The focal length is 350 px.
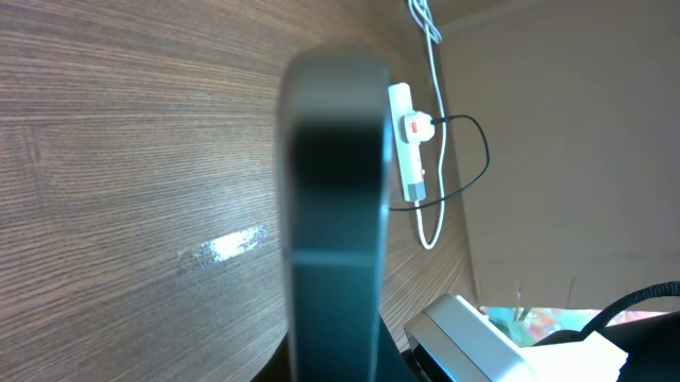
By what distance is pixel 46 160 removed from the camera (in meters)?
0.183

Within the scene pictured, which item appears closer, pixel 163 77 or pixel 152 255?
pixel 152 255

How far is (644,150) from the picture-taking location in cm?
72.0

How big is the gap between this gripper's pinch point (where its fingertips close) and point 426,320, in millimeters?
52

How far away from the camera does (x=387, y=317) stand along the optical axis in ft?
0.258

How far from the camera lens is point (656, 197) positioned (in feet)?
2.375

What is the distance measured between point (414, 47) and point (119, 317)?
71.5 cm

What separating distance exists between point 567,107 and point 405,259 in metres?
0.546

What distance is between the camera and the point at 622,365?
156mm

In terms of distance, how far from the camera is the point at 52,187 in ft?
0.602

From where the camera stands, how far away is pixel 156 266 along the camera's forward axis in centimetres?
22.6

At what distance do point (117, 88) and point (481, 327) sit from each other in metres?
0.244

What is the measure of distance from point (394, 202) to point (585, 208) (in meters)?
0.533

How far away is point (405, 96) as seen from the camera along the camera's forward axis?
0.578m

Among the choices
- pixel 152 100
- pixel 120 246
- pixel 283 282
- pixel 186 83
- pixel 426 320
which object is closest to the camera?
pixel 426 320

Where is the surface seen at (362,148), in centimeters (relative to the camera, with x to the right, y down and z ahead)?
(0.3, -0.6, 4.4)

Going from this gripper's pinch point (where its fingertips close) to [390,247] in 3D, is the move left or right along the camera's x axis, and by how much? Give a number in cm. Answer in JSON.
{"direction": "right", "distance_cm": 7.6}

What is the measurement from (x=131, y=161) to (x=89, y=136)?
0.027 metres

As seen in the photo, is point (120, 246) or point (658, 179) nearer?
point (120, 246)

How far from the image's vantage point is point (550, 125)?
79.2 centimetres

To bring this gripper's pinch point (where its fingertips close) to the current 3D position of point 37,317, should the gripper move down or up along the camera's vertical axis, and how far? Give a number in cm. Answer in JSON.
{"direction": "down", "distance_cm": 3.0}

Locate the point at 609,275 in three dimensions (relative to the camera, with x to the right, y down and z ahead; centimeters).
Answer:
(62.1, 19.3, 78.8)

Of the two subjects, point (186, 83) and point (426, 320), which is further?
point (186, 83)

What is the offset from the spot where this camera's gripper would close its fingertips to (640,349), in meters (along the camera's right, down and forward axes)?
(0.137, 0.038, 0.060)

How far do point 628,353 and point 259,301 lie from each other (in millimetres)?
246

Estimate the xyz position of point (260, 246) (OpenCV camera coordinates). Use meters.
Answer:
(-0.070, 0.048, 0.304)

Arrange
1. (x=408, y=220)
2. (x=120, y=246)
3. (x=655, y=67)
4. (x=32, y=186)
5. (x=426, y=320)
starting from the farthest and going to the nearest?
1. (x=655, y=67)
2. (x=408, y=220)
3. (x=120, y=246)
4. (x=32, y=186)
5. (x=426, y=320)
